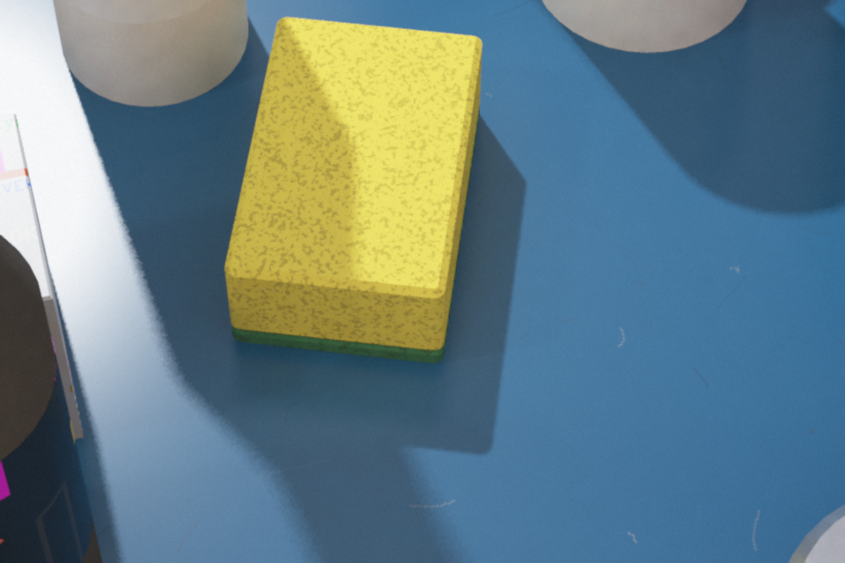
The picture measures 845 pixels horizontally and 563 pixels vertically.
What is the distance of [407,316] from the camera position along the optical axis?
68.3cm

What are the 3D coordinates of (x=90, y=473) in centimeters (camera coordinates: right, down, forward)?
(-9.4, 5.4, 68.2)

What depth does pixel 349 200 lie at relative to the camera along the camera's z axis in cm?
69.1

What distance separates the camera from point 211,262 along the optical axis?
28.48 inches

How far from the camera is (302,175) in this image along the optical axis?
0.696 metres

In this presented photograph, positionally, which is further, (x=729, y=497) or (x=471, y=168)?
(x=471, y=168)

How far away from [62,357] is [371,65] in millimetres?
135

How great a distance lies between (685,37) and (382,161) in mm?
124

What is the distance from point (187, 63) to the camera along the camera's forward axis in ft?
2.442

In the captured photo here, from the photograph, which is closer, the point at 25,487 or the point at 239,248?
the point at 25,487

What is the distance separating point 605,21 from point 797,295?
0.111 meters

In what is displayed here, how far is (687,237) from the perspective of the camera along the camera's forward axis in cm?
72.9

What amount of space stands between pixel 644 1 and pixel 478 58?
0.062 meters

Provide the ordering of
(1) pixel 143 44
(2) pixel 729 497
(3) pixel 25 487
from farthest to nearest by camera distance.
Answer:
(1) pixel 143 44 → (2) pixel 729 497 → (3) pixel 25 487

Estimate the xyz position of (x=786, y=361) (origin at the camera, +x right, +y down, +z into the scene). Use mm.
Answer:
(106, 23, 704)

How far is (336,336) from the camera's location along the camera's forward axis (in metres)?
0.697

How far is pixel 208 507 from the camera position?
67.6 centimetres

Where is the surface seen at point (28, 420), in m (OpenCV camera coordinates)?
(-0.090, 0.032, 0.552)

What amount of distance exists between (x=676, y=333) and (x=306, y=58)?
0.449 feet

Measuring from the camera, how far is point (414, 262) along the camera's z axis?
2.226 feet

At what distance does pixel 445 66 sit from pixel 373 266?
75 millimetres

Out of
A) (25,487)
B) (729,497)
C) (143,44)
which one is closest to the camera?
(25,487)
